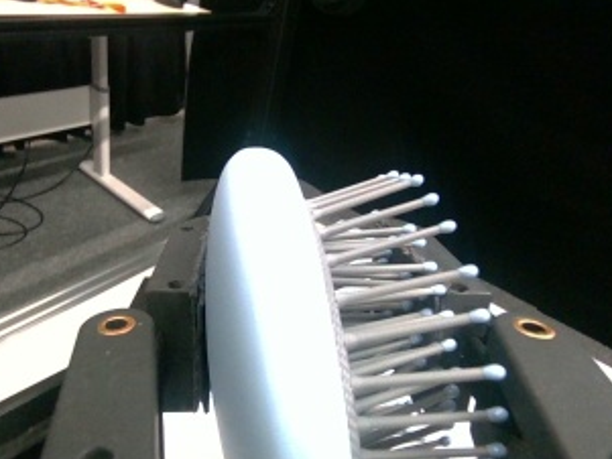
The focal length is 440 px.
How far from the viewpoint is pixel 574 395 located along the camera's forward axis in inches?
2.59

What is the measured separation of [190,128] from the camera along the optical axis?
60.54 inches

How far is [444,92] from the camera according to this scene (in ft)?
3.895

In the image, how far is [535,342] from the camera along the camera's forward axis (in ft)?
0.252

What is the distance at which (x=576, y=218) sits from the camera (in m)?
1.129

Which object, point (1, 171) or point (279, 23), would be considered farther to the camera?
point (1, 171)

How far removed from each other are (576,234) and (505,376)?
4.048 feet

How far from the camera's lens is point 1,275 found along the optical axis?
121.8cm

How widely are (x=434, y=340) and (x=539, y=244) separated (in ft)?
4.082

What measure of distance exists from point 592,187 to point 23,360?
46.66 inches

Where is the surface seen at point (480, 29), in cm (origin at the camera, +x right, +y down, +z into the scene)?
(41.5, -47.9, 109.6)

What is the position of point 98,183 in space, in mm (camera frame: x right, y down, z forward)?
(-834, -184, 1694)

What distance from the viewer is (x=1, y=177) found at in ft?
5.174

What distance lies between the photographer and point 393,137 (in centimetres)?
129.9

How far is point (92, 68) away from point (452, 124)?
3.905 ft

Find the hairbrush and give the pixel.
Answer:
(275, 325)

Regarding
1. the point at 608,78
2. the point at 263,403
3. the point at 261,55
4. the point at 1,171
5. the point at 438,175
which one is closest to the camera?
the point at 263,403

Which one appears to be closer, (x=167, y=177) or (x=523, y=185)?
(x=523, y=185)
